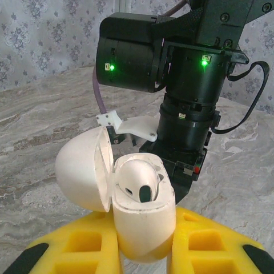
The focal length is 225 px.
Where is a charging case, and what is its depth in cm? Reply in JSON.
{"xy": [144, 214], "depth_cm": 6.2}
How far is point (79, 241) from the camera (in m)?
0.068
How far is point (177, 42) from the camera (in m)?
0.202
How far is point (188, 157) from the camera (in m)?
0.237
